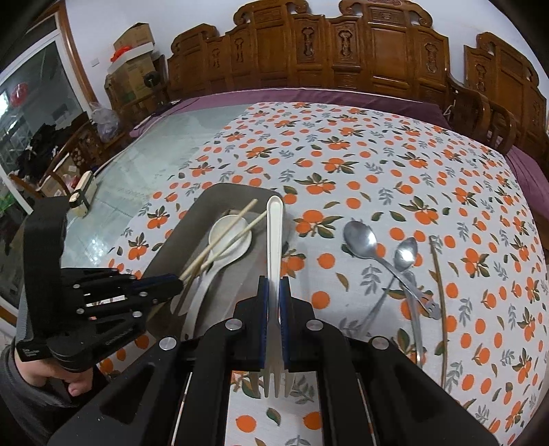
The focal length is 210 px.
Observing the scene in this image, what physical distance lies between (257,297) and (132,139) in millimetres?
1714

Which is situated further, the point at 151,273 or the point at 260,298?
the point at 151,273

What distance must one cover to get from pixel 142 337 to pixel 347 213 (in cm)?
32.5

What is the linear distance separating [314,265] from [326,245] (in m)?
0.031

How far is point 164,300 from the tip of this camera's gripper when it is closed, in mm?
116

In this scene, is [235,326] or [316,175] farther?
[316,175]

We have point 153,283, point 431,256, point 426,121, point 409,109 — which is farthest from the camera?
point 409,109

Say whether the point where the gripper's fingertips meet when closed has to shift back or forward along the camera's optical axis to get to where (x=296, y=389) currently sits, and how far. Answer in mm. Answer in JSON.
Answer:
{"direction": "forward", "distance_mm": 32}

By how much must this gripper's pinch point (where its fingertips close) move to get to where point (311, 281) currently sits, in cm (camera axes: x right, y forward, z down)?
(4.2, 10.2, 2.0)

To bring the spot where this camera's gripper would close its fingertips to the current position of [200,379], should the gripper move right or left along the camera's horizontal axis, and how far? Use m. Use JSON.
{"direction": "left", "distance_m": 0.023}

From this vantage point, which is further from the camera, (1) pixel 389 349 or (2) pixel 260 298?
(2) pixel 260 298

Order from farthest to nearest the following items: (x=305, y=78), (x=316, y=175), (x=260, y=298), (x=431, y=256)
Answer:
(x=305, y=78) > (x=316, y=175) > (x=431, y=256) > (x=260, y=298)

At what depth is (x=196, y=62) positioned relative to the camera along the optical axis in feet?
3.884

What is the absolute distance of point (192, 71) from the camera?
124.7cm

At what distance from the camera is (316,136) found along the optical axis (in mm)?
418

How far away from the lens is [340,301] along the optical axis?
21.0 cm

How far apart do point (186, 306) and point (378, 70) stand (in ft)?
4.181

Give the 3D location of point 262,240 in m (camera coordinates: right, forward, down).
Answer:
(-0.014, 0.272, 0.011)

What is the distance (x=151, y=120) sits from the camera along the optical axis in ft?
3.980

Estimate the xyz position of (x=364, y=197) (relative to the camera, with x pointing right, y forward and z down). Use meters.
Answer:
(0.136, 0.290, -0.050)

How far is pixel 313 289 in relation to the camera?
0.737 ft

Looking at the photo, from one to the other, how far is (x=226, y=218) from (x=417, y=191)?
296 millimetres

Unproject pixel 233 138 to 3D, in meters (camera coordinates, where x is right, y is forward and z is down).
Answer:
(-0.098, 0.477, -0.228)

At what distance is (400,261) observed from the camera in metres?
0.211

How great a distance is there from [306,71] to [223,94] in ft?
1.969

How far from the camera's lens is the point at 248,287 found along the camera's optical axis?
23.8 cm

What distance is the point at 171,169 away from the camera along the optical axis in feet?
1.498
